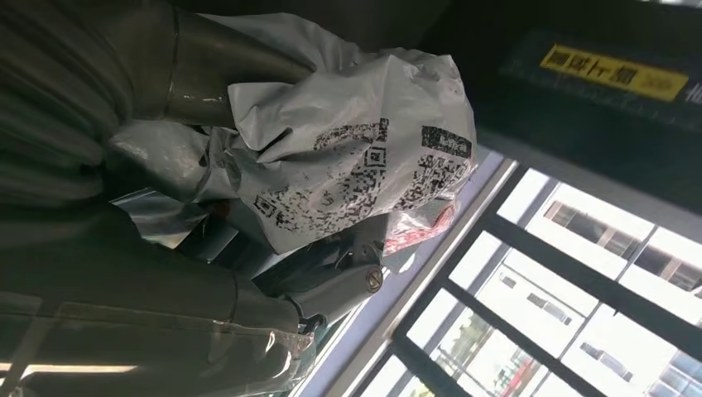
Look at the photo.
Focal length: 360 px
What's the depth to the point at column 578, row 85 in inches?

About 10.1 inches from the camera.

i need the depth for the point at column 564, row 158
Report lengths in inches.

Roughly 9.6 inches from the viewpoint.

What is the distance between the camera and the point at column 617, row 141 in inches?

Around 9.1 inches.

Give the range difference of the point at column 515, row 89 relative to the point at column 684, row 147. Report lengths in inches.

I'd say 2.7 inches.

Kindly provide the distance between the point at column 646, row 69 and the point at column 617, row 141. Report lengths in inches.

The distance is about 2.2 inches.

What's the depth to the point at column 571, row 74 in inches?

10.3 inches, roughly.

